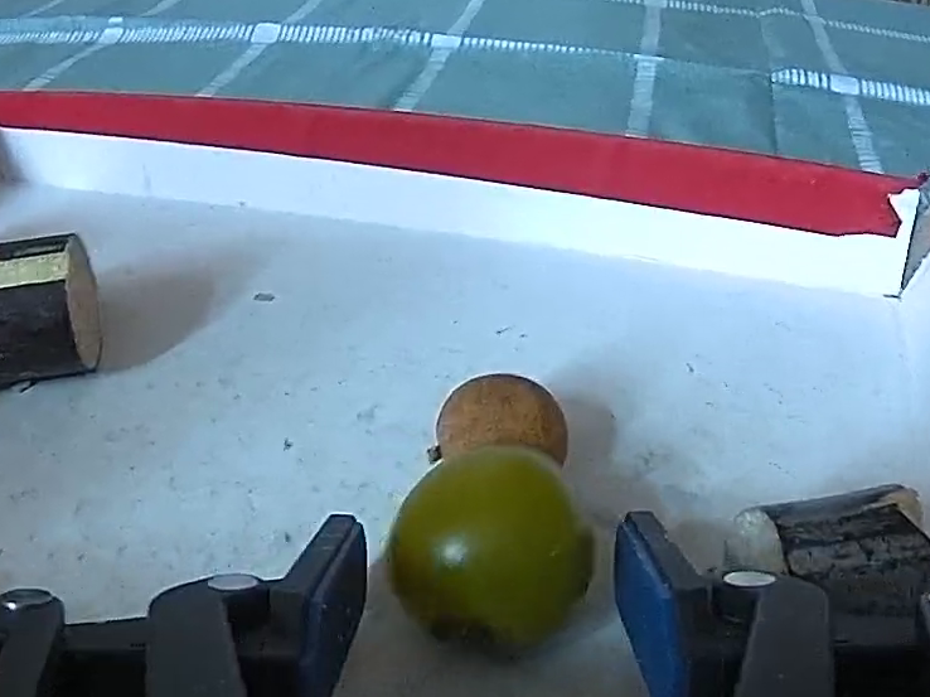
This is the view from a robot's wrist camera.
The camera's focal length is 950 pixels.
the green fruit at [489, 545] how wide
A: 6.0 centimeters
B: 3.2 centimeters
B
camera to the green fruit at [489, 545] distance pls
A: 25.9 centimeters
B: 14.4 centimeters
B
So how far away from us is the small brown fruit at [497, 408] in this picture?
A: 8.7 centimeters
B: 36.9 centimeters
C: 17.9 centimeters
C
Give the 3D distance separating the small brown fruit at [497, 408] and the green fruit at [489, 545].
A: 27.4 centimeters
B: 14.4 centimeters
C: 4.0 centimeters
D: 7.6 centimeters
C
